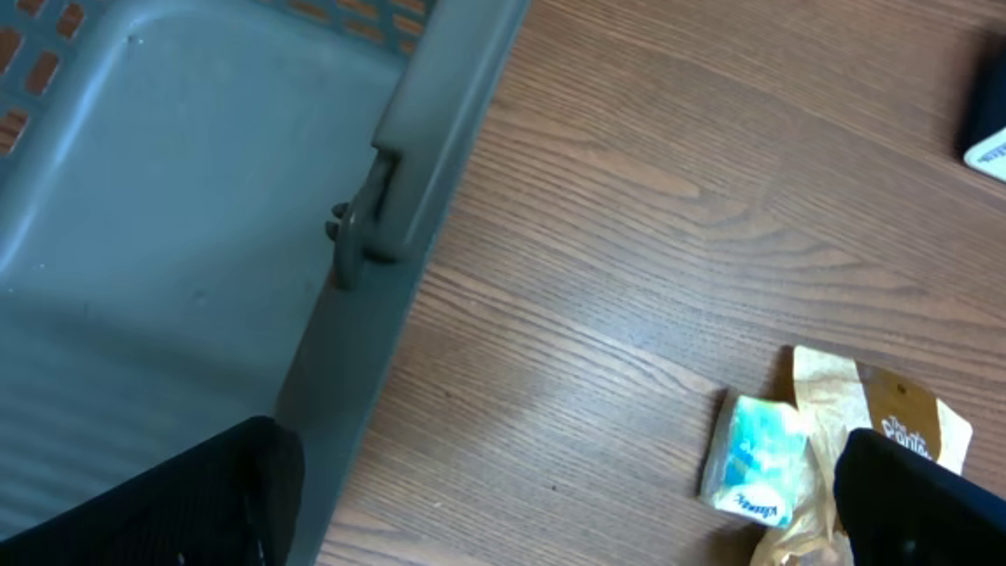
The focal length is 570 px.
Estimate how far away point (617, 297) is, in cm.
38.8
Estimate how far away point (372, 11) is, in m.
0.342
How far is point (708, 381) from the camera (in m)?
0.388
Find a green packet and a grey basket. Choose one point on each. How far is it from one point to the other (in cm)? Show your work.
Green packet: at (754, 466), depth ~ 34.9 cm
Grey basket: at (216, 56), depth ~ 37.8 cm
Gap in the image plane ~ 43.8 cm
Depth gap = 37.8 - 34.9 = 2.9 cm
Straight-line distance = sqrt(gap in the image plane**2 + depth gap**2) = sqrt(43.8**2 + 2.9**2) = 43.9 cm
